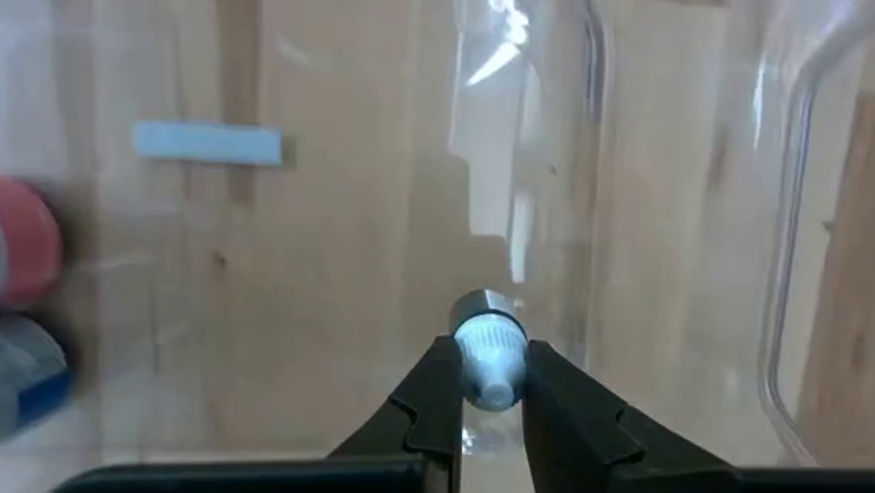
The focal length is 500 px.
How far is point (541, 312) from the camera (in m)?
0.16
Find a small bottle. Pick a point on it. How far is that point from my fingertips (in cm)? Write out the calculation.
Where the fingertips would meet: pixel (506, 367), depth ≈ 11.0 cm
Small bottle: pixel (17, 370), depth ≈ 12.0 cm
Forward = object depth - fingertip depth = 12.0 - 11.0 = 1.0 cm
Right of the fingertips ≈ -11.8 cm
Down from the fingertips ≈ 0.3 cm
Distance = √(forward² + right² + down²) = √(1.0² + (-11.8)² + 0.3²) = 11.8 cm
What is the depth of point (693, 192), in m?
0.15
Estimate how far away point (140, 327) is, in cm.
14.7
